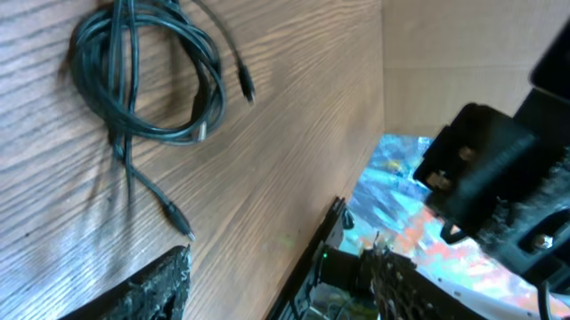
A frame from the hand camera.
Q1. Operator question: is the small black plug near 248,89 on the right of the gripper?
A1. no

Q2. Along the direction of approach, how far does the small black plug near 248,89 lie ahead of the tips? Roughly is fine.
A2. Something like 10 inches.

